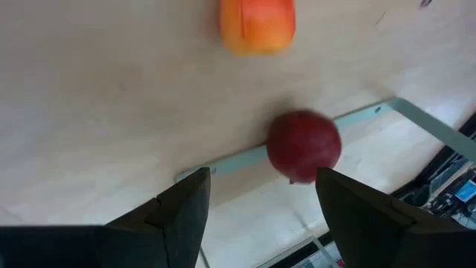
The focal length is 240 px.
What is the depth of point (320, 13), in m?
0.13
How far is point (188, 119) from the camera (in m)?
0.13
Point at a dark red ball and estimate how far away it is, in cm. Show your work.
Position in the image: (303, 141)
Edges: (273, 165), (333, 122)
Size in the image = √((333 − 273)² + (165 − 122)²) = 74 px
Actual size ≈ 4.6 cm
Depth = focal length × actual size / size in the image = 240 × 4.6 / 74 = 14.9 cm
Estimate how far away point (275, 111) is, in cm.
16.4
